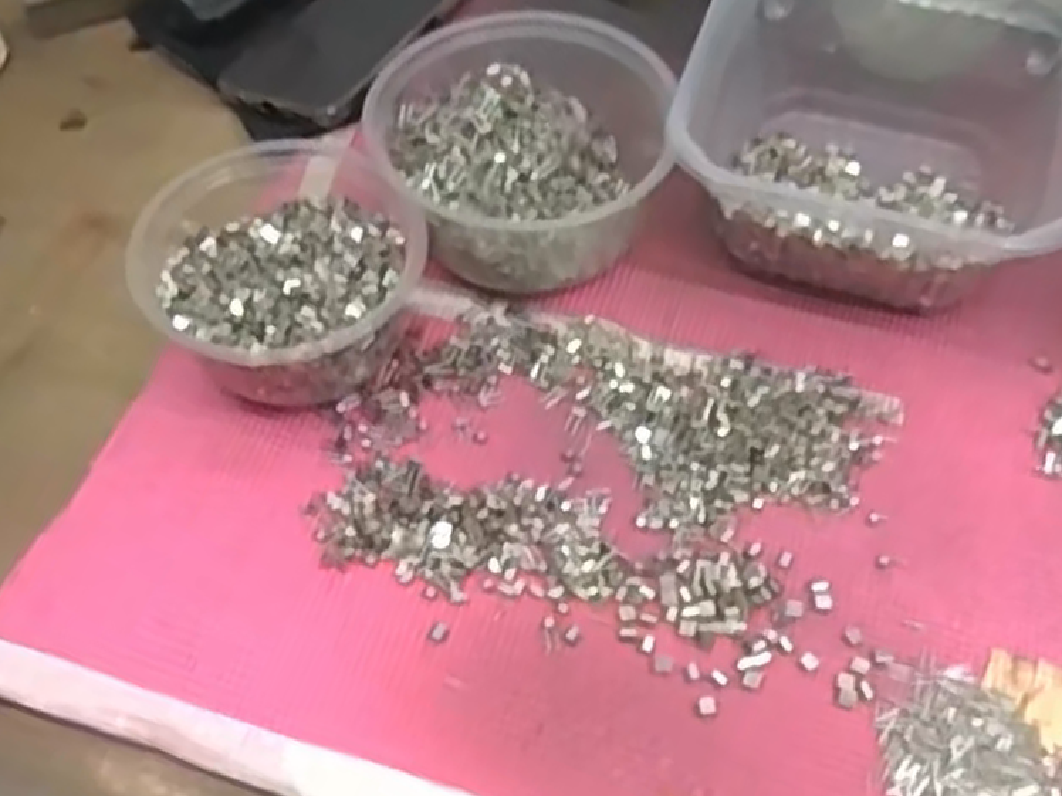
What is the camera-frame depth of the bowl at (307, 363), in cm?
47.8
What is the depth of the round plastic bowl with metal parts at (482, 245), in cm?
51.8
